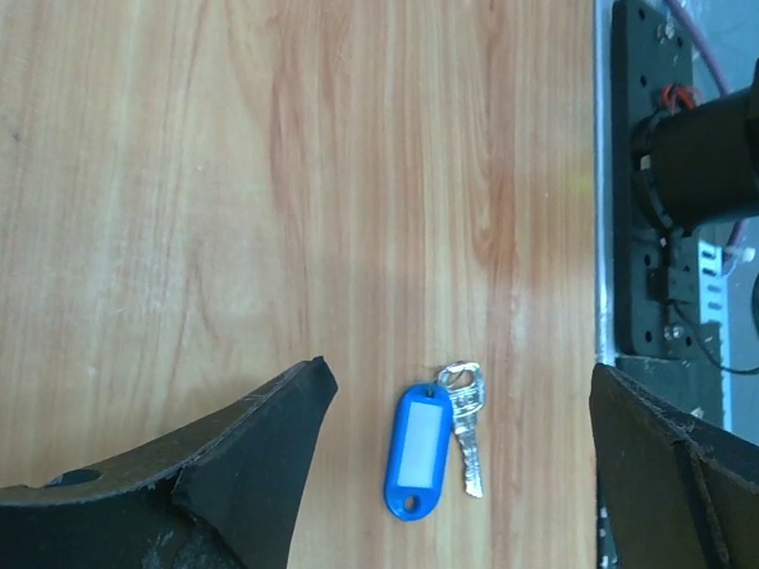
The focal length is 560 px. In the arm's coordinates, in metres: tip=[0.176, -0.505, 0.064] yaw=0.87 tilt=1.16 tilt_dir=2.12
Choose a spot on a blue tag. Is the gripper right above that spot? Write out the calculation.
Blue tag: pixel (424, 411)
Where the gripper would land: (363, 379)
Error right in the picture ≈ 0.023 m
Error up in the picture ≈ -0.010 m
Picture right, in the arm's axes = (cos(yaw), sin(yaw)) = (cos(0.87), sin(0.87)) = (0.645, 0.764)
Picture up, in the arm's axes = (-sin(yaw), cos(yaw)) = (-0.764, 0.645)
Move = error right × picture right + error up × picture up = 0.023 × (0.645, 0.764) + (-0.010) × (-0.764, 0.645) = (0.022, 0.011) m
Goal = tip + move = (0.176, -0.505) + (0.022, 0.011) = (0.198, -0.494) m
Distance to move = √(0.022² + 0.011²) = 0.025 m
Lined up (within 0.02 m)? 0.025 ≥ 0.02, so no
